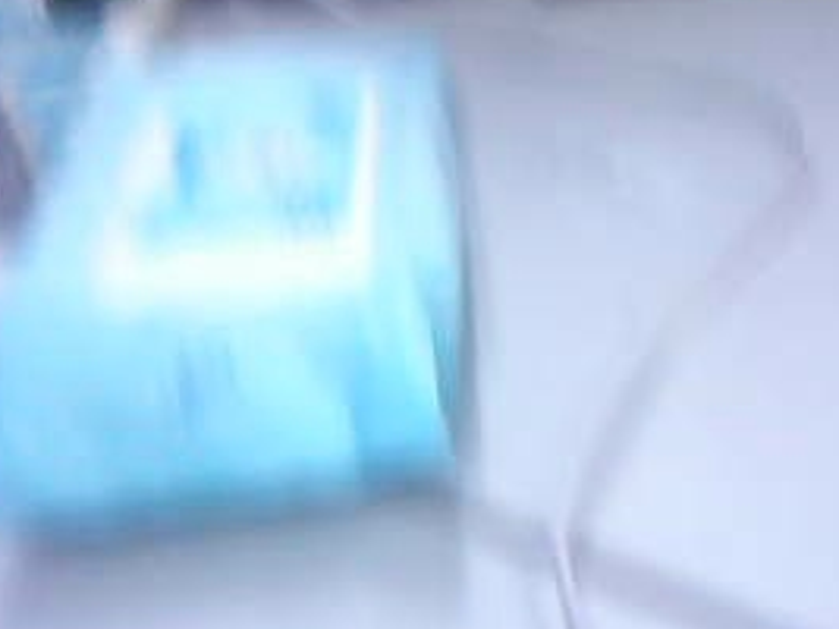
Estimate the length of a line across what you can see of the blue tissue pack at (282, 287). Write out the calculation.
Real span ≈ 11.9 cm
Edges: (4, 287), (463, 287)
Span in the image = 463 − 4 = 459 px
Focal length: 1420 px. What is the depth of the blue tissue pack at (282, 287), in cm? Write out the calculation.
Depth = focal length × real span / span in the image = 1420 × 11.9 / 459 = 36.8 cm
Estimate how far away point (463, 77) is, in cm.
57.5
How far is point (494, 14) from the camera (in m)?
0.625
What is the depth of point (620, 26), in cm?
59.9
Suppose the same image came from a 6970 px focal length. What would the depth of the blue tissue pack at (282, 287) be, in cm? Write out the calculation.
Depth = focal length × real span / span in the image = 6970 × 11.9 / 459 = 180.7 cm
